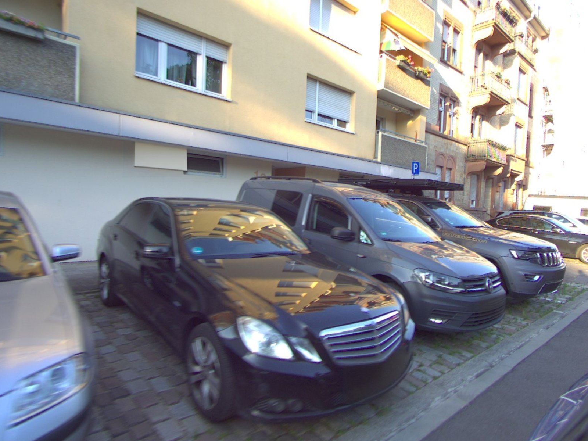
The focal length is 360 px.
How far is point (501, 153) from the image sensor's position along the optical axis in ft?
65.6

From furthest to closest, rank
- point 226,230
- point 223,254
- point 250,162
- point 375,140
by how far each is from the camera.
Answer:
point 375,140 → point 250,162 → point 226,230 → point 223,254

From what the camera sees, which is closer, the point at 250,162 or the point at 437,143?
the point at 250,162

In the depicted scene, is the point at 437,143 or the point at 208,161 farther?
the point at 437,143

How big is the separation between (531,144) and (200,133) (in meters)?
27.0

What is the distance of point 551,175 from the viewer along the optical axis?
98.1 ft

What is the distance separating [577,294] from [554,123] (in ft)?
93.2

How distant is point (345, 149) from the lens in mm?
12648

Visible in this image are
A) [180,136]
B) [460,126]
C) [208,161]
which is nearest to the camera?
[180,136]

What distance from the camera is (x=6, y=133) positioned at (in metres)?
6.36

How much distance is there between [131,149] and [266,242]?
17.6 feet

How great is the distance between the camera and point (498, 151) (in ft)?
64.8

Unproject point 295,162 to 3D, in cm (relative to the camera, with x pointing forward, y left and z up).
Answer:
(1086, -4, 166)

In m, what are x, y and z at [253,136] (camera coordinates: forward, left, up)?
(9.98, 1.13, 2.22)

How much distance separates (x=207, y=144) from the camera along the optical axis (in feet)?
27.1

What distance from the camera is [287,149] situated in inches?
391

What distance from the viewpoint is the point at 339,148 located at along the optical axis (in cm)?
1245

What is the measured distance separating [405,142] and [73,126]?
11820mm

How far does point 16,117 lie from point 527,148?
1176 inches

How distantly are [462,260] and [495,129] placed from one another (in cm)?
2102

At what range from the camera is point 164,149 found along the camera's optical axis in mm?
8418

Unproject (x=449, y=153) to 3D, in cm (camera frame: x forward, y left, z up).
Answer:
(1819, -761, 315)
